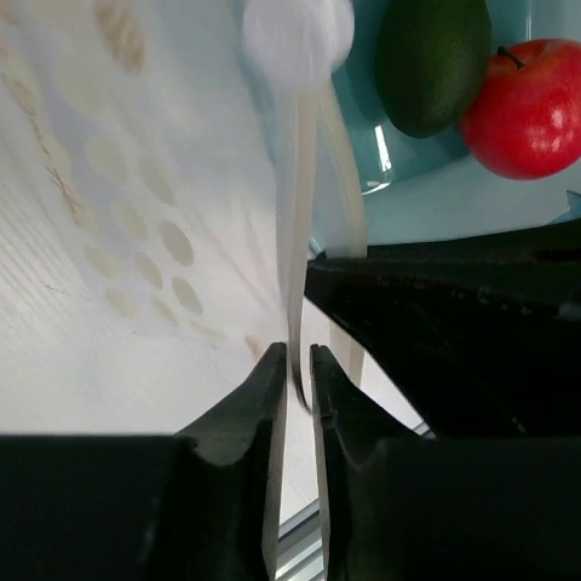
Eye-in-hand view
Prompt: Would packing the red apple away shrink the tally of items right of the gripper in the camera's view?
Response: yes

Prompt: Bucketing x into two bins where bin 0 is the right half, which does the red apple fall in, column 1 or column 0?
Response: column 0

